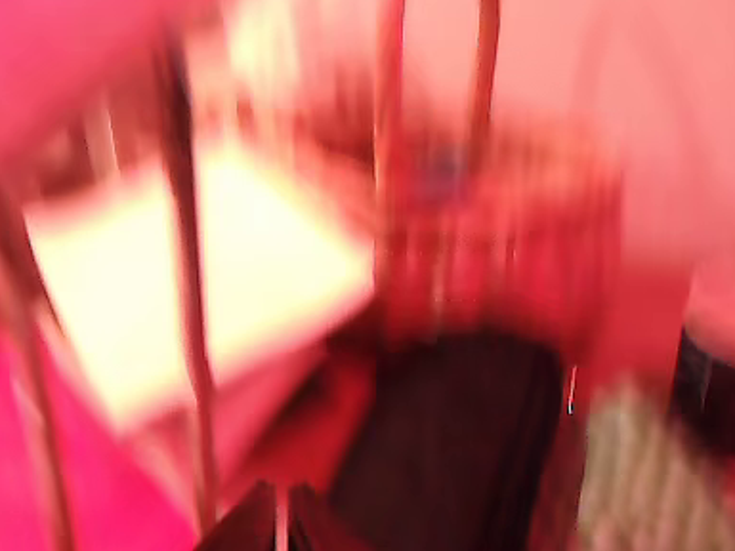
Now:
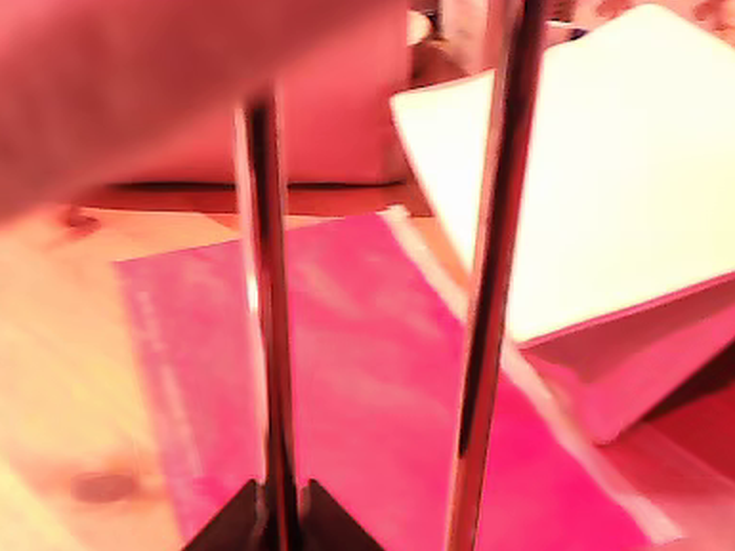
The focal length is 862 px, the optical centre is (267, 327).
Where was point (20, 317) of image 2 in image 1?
out of view
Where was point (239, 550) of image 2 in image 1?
on the gripper
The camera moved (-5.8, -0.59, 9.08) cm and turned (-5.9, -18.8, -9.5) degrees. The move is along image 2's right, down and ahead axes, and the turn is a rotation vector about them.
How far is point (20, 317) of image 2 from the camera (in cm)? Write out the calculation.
Match in image 1: out of view, so can't triangulate
Depth by eye ≈ 44.6 cm
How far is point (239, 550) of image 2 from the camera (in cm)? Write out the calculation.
Match in image 1: it moves with the camera, so can't triangulate
Depth by eye ≈ 10.5 cm
